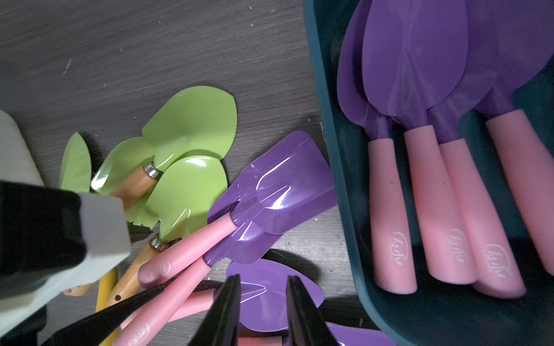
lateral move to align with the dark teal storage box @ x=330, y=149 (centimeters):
3.6 to the right
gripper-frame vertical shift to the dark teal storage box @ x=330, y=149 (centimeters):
5.0 up
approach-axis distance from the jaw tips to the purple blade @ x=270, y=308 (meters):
0.054
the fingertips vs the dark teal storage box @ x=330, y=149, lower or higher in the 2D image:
lower
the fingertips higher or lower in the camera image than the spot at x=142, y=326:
higher
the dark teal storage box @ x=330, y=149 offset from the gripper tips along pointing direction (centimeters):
4.4
